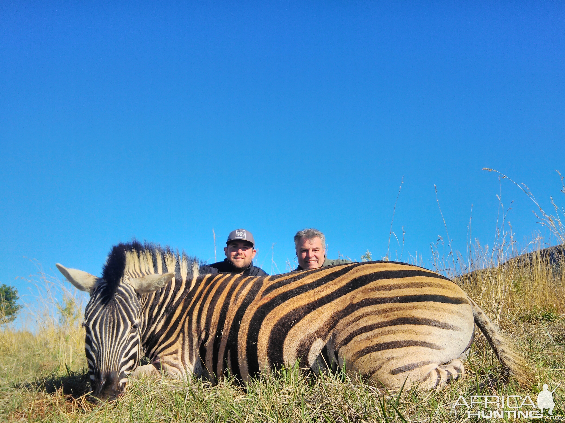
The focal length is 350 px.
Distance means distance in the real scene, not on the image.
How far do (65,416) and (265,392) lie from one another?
5.39 ft

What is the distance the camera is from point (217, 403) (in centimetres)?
277

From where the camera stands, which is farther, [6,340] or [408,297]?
[6,340]

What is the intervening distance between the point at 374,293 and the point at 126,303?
2345mm

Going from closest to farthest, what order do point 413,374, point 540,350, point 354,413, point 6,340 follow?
point 354,413
point 413,374
point 540,350
point 6,340

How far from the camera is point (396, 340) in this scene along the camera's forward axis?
9.77 feet

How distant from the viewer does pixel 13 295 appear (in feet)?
53.7

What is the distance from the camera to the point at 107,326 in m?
3.17

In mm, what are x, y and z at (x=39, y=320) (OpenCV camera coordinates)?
(-5415, 2436, 7863)

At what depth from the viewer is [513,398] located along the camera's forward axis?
271 centimetres

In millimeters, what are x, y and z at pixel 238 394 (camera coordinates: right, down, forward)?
(-402, 1664, 3209)

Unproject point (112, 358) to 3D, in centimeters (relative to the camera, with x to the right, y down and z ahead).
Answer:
(-150, 129, 311)

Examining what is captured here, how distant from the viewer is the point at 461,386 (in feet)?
9.53

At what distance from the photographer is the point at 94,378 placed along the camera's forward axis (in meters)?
3.12

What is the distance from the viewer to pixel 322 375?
2.92 m

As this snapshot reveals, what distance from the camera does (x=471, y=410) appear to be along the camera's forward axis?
2438 mm

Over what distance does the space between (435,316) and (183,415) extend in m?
2.18

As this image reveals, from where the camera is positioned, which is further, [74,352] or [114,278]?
[74,352]

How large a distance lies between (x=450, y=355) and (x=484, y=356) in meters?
1.32

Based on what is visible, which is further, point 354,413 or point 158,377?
point 158,377

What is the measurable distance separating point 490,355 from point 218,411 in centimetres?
323

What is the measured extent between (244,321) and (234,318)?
129 millimetres

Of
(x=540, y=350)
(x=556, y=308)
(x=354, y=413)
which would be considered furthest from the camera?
(x=556, y=308)
